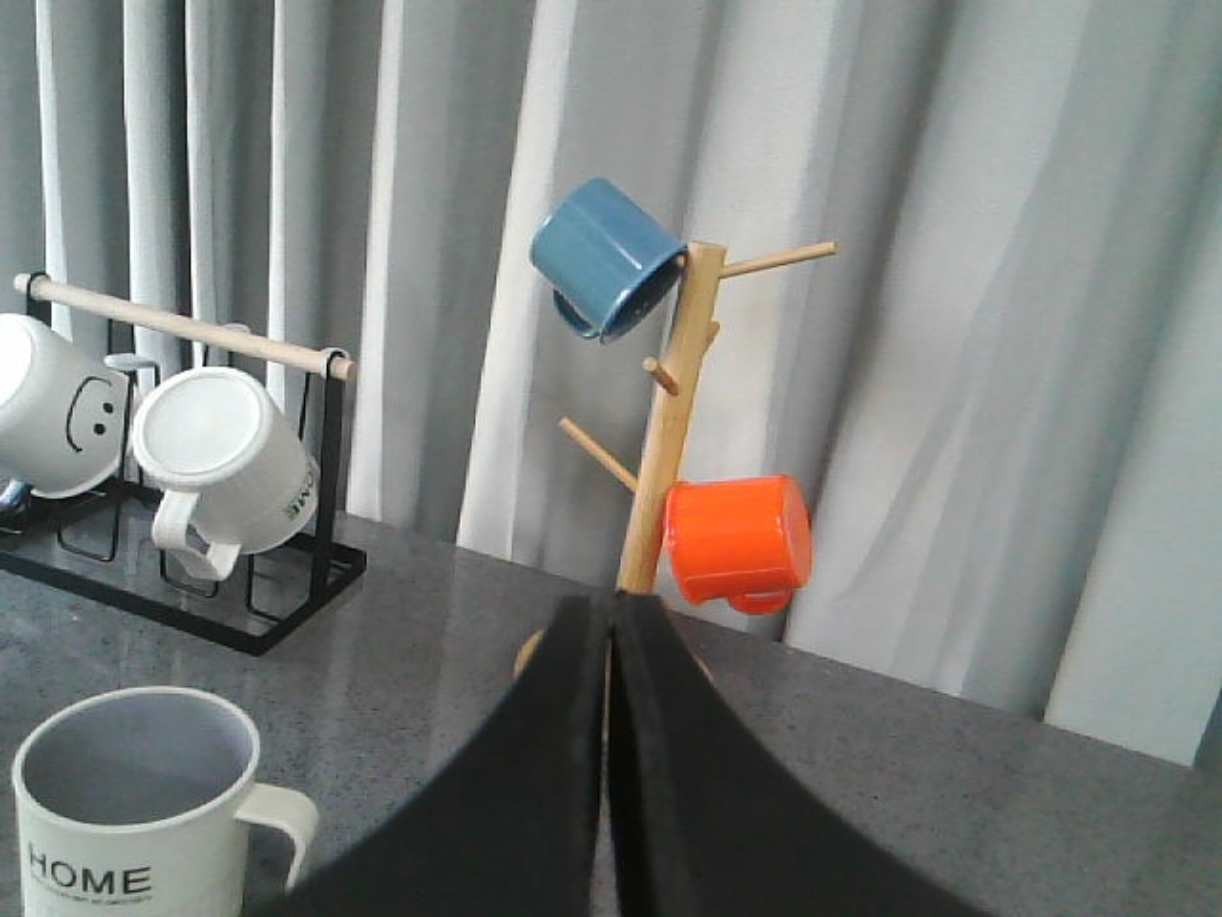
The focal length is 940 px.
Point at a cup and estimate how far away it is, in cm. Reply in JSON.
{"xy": [608, 258], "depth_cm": 51.7}
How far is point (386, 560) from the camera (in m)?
0.721
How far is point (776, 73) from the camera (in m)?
0.599
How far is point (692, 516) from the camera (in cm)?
54.9
